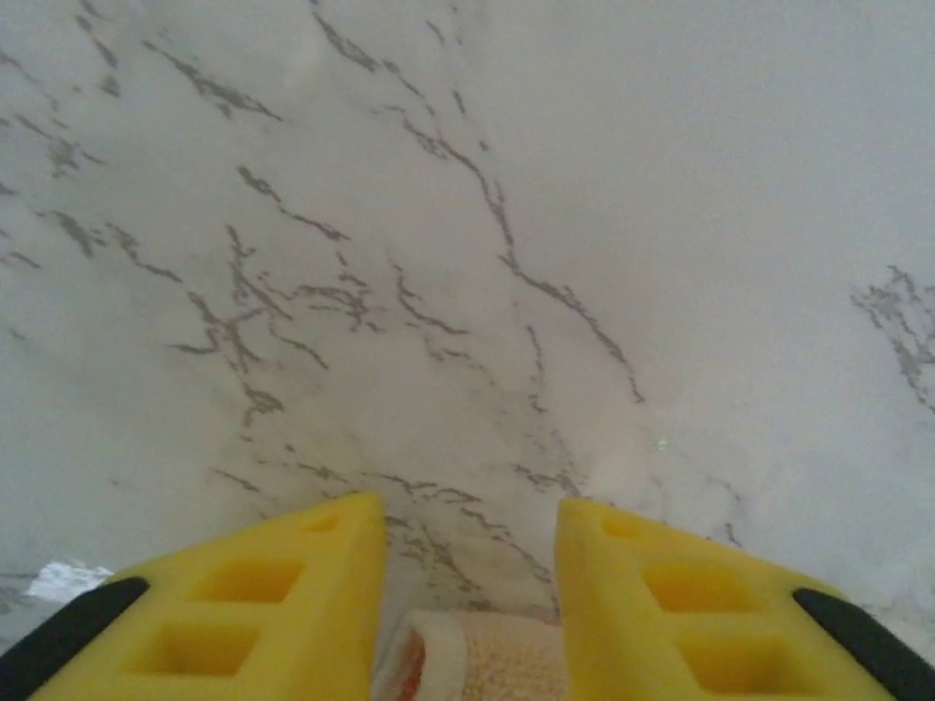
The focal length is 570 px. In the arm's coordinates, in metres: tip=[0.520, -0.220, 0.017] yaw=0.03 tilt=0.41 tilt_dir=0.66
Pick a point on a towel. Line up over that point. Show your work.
Towel: pixel (459, 656)
Spot straight below the gripper: (466, 518)
Error right in the picture ≈ -0.005 m
Error up in the picture ≈ -0.016 m
Picture right, in the arm's axes = (cos(yaw), sin(yaw)) = (cos(0.03), sin(0.03)) = (1.000, 0.030)
Picture up, in the arm's axes = (-sin(yaw), cos(yaw)) = (-0.030, 1.000)
Move = error right × picture right + error up × picture up = -0.005 × (1.000, 0.030) + (-0.016) × (-0.030, 1.000) = (-0.005, -0.016) m
Target = tip + move = (0.520, -0.220) + (-0.005, -0.016) = (0.515, -0.236) m
Length of the move = √((-0.005)² + (-0.016)²) = 0.017 m
Lined up before moving (within 0.02 m)? 0.017 < 0.02, so yes
